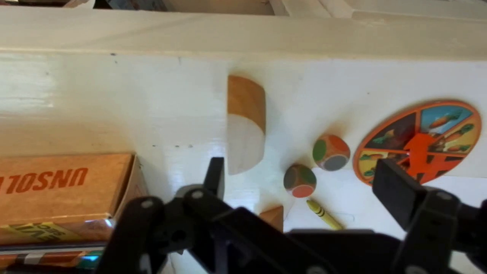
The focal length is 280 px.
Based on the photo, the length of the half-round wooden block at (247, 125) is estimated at sixty-four millimetres.
